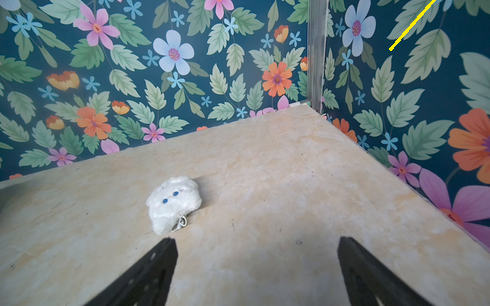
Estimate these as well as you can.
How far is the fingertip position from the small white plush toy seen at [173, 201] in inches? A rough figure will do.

Roughly 7 inches

